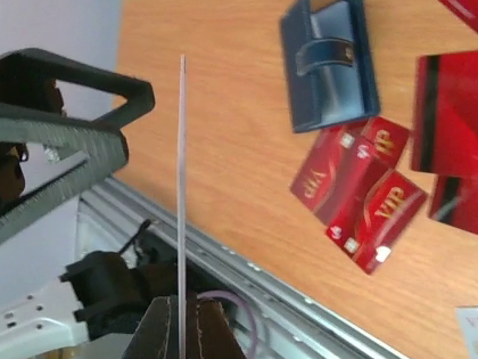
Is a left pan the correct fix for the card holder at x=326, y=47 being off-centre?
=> no
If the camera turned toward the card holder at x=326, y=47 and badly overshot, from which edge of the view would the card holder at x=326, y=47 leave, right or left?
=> left
